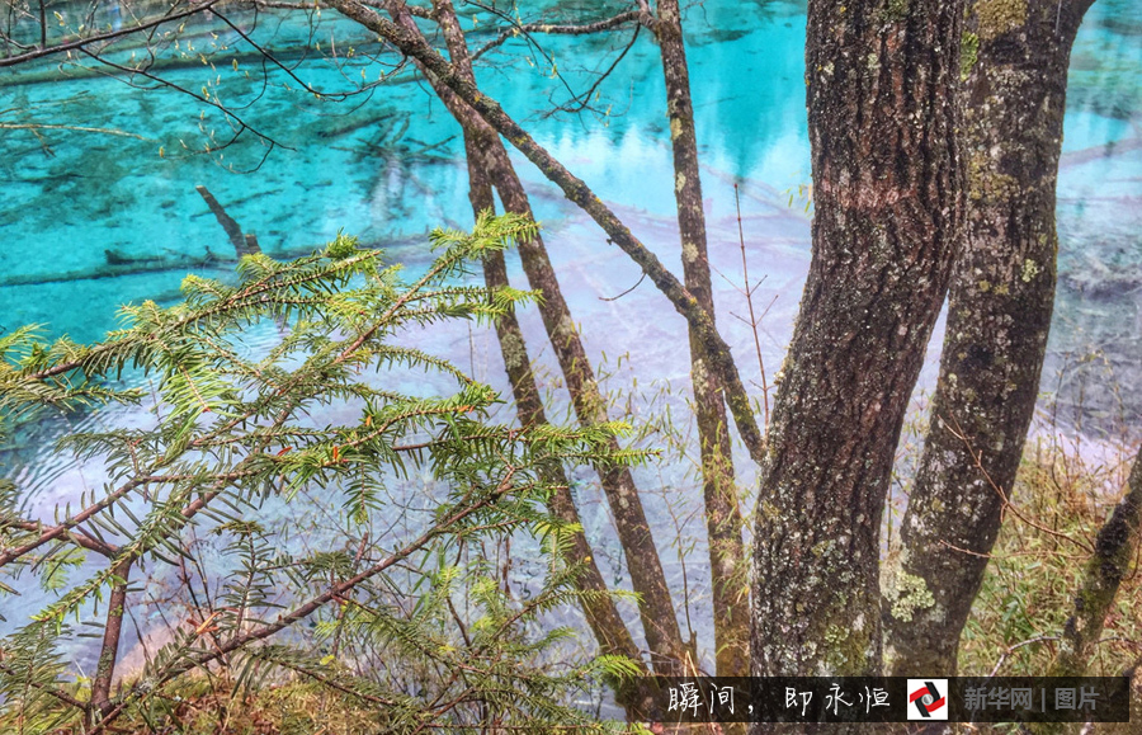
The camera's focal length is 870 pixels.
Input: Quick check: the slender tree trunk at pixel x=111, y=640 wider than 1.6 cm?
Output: Yes
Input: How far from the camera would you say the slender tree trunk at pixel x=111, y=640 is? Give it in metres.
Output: 1.925 m from the camera.
